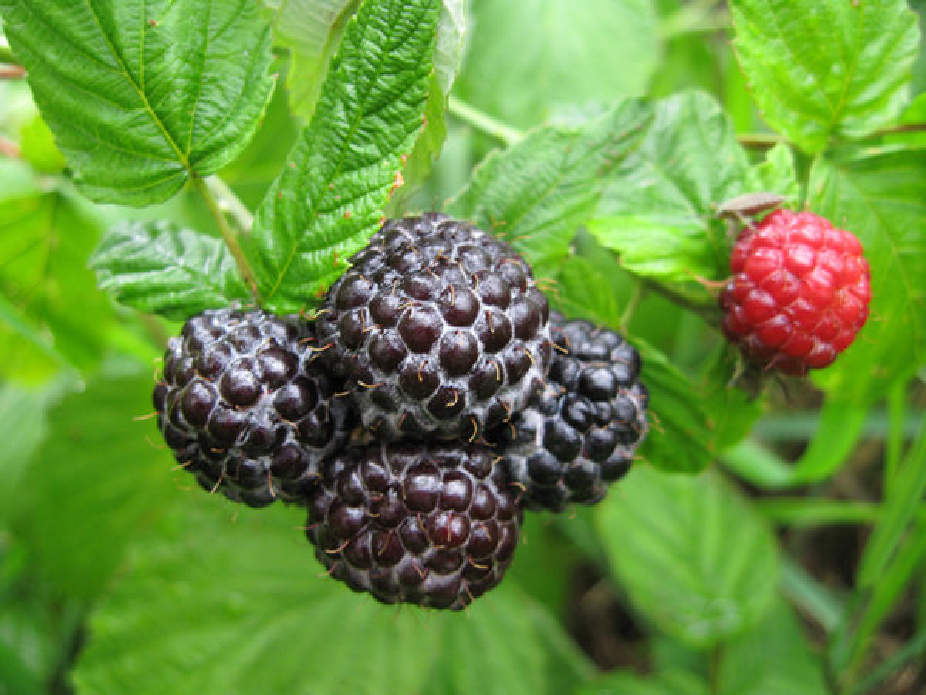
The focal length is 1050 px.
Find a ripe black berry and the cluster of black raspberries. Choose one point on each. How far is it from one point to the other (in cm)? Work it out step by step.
Ripe black berry: at (435, 331), depth ≈ 5.8 cm
Cluster of black raspberries: at (409, 413), depth ≈ 6.0 cm
Difference in the image plane ≈ 0.5 cm
Depth difference = 6.0 - 5.8 = 0.2 cm
Straight-line distance = √(difference in the image plane² + depth difference²) = √(0.5² + 0.2²) = 0.5 cm
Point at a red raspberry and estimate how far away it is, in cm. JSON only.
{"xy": [795, 292], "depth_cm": 6.8}
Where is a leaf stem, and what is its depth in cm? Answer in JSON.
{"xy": [227, 233], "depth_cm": 6.5}
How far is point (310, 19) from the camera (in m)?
0.068
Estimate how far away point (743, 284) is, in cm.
7.0
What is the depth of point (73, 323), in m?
0.093
